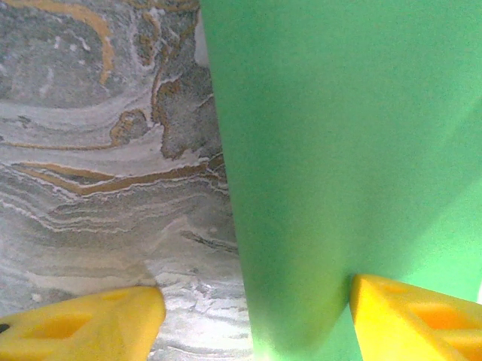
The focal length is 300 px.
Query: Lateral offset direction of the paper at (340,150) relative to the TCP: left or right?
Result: right
